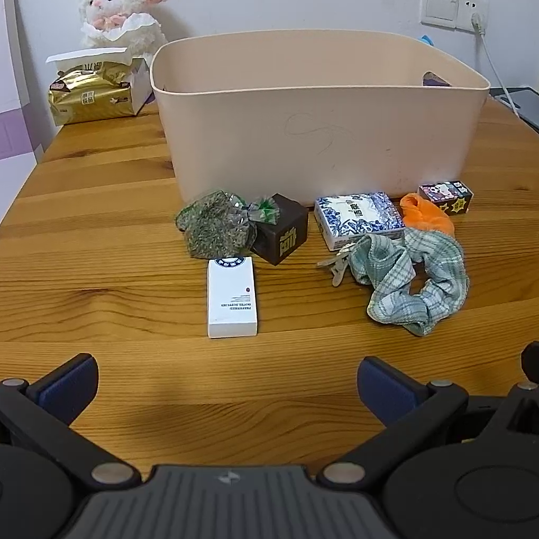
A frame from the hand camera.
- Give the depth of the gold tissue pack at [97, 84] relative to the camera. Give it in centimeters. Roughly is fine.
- 49 centimeters.
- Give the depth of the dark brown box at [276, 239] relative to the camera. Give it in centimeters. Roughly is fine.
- 27 centimeters.
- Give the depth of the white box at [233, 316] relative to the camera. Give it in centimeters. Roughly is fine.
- 24 centimeters.
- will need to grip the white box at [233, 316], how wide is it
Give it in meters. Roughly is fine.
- 0.03 meters.
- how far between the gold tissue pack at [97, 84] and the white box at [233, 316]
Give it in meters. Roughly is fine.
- 0.42 meters.
